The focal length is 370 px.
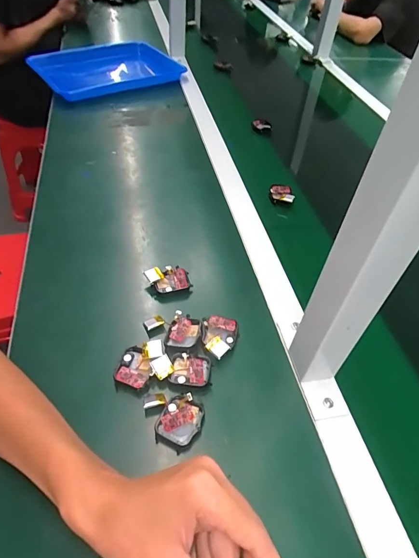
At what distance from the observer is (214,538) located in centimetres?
26.4

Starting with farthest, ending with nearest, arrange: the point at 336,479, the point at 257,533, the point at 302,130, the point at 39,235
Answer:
1. the point at 302,130
2. the point at 39,235
3. the point at 336,479
4. the point at 257,533

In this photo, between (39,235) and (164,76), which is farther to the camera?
(164,76)

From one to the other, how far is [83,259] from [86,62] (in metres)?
0.654

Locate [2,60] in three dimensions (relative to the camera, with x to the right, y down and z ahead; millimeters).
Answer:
(-607, -642, 1073)

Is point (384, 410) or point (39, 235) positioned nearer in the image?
point (384, 410)

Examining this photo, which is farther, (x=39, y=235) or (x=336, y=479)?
(x=39, y=235)

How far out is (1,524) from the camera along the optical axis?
11.82 inches

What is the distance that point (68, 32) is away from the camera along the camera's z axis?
100.6 cm

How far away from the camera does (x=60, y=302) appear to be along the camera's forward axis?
1.476 feet

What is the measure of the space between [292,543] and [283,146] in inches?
47.44

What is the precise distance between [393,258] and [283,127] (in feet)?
3.644

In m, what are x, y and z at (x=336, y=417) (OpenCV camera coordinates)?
(0.126, 0.138, 0.370)

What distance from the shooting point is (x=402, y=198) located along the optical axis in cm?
21.8

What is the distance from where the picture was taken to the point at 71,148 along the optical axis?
67.3cm

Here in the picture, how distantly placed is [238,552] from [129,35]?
59.16 inches

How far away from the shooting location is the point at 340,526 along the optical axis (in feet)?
1.018

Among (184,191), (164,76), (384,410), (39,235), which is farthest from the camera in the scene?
(164,76)

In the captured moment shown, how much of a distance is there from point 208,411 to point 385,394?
0.595ft

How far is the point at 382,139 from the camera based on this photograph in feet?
0.753

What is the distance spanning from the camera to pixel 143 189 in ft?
1.986

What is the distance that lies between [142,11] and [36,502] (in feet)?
4.890

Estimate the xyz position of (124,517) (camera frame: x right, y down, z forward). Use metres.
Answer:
(-0.056, 0.157, 0.247)
